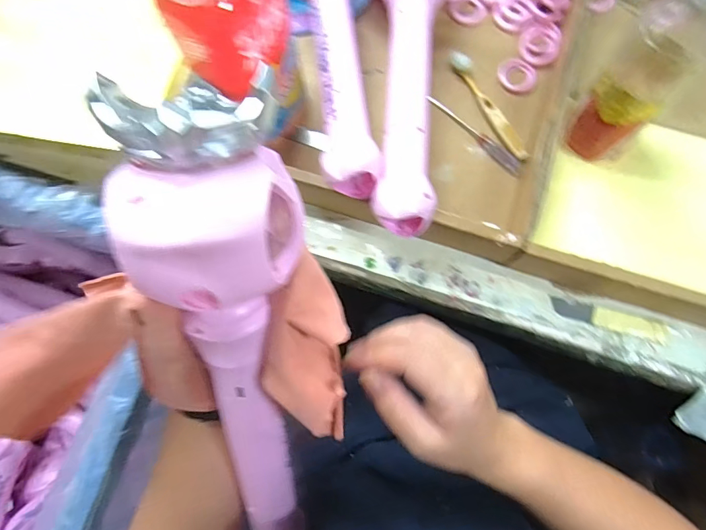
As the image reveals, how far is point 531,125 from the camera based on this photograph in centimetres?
42.7

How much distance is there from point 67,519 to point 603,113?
574 mm

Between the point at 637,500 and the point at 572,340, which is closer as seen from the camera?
the point at 637,500

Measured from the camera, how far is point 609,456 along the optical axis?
93.2 centimetres

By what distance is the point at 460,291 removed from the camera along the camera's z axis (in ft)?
1.322

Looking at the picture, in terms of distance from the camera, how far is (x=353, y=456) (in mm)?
424

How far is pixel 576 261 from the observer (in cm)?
34.8

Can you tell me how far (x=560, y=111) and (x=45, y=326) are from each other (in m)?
0.423

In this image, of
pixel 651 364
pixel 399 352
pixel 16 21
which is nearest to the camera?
pixel 399 352

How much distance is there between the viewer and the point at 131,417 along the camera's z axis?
380mm

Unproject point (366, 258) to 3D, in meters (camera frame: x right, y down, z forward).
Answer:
(0.014, -0.006, 0.415)

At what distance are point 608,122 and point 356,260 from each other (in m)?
0.260

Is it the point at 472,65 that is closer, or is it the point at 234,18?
the point at 234,18

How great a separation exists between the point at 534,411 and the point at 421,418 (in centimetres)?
28.2

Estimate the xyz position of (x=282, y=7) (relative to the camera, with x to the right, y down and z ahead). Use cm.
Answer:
(-5.5, -20.4, 33.3)

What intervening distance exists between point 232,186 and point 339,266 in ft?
0.813

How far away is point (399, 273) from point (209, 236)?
0.267 m

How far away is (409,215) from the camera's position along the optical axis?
327mm

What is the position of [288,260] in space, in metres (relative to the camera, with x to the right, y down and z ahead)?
(-0.033, -0.003, 0.220)

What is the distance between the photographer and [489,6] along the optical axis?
0.466 metres

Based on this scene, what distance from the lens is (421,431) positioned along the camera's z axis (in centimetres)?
25.2

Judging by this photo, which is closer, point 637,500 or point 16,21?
point 637,500

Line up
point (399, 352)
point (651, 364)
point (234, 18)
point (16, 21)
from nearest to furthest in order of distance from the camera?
point (399, 352) → point (234, 18) → point (651, 364) → point (16, 21)
